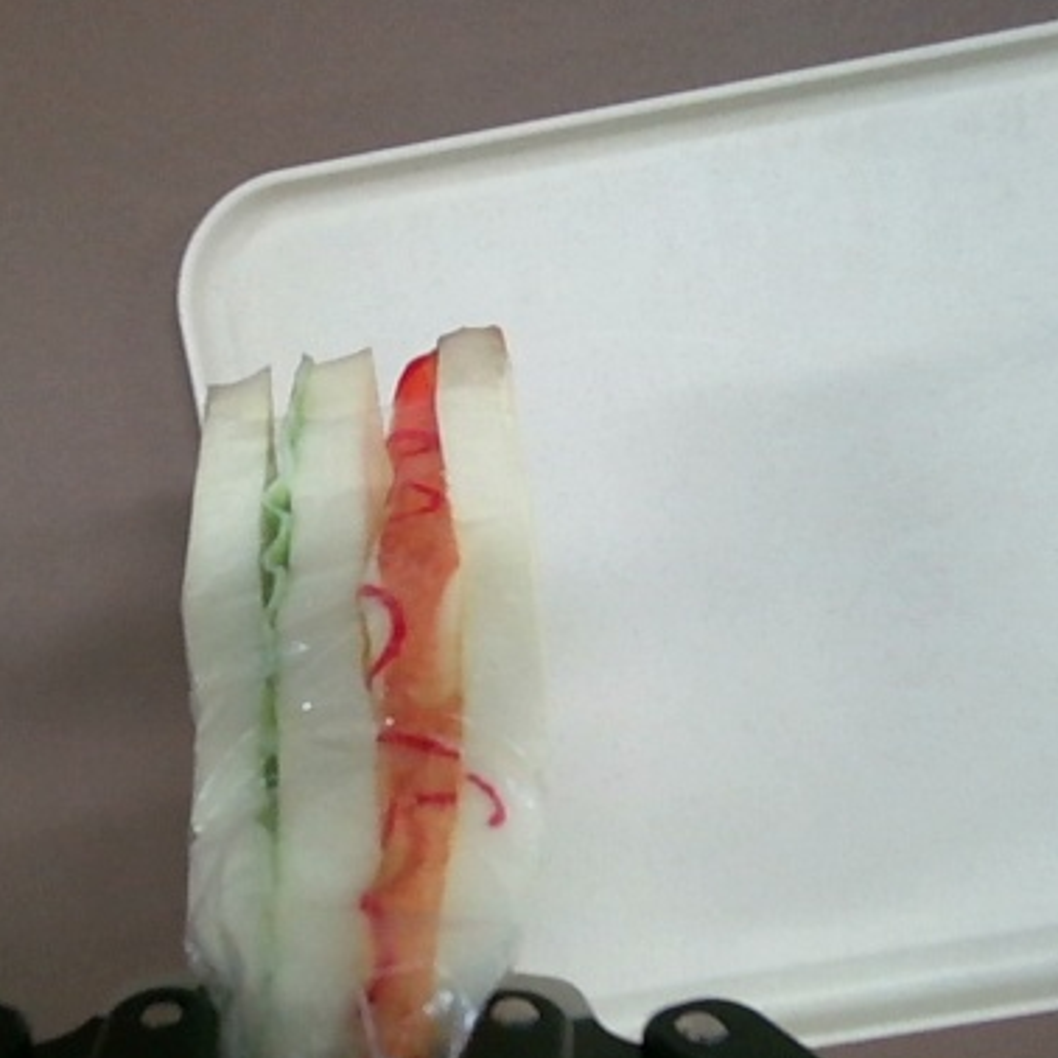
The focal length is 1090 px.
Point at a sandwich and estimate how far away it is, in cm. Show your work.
Location: (362, 731)
Edge pixels: (194, 784), (538, 779)
Size in pixels = √((538 - 194)² + (784 - 779)²) = 344 px
True size ≈ 4.5 cm
Distance from the camera = focal length · true size / size in pixels = 1090 · 4.5 / 344 = 14.3 cm
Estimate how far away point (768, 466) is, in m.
0.303
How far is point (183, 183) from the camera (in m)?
0.299
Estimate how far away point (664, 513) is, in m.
0.305
